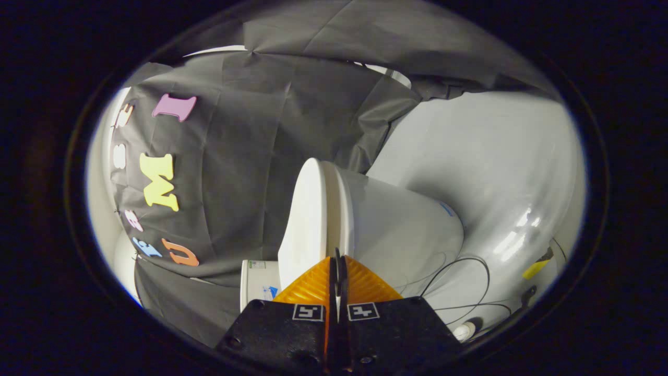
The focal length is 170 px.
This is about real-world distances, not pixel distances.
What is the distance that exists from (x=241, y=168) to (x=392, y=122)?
0.98 m

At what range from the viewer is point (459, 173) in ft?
1.64

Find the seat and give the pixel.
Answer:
(342, 209)

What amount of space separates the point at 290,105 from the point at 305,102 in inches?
3.15

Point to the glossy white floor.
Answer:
(496, 172)

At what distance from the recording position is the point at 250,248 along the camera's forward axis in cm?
103.6

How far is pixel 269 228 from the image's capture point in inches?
41.20

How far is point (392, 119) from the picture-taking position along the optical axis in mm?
878

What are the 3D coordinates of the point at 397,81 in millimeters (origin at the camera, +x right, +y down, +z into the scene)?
(326, -698, 694)

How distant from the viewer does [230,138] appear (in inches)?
28.79

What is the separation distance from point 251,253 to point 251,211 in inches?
16.42

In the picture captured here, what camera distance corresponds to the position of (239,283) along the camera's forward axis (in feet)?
3.46

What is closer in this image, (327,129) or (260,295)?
(260,295)

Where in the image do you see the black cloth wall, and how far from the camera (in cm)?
[235, 172], 81.3 cm

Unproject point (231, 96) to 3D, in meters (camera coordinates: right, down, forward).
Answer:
(-0.579, -0.583, 0.623)

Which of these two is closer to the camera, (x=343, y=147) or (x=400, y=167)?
(x=400, y=167)

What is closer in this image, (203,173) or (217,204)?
(203,173)

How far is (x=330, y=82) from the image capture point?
68.4cm

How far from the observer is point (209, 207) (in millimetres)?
793

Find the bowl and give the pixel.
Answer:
(402, 235)

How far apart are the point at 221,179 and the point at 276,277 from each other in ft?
2.23

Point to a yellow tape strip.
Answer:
(535,269)
